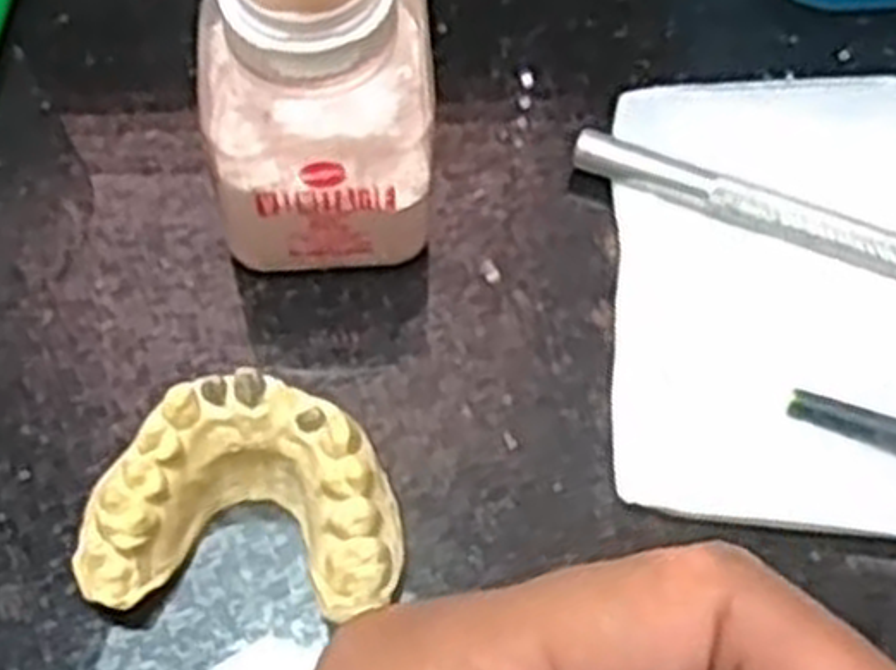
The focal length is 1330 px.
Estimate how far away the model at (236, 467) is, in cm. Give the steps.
Edge pixels: (76, 540), (405, 540)
Physical span ~ 5.8 cm
Span in the image = 405 - 76 = 329 px
Distance = focal length * physical span / span in the image = 1330 * 5.8 / 329 = 23.4 cm
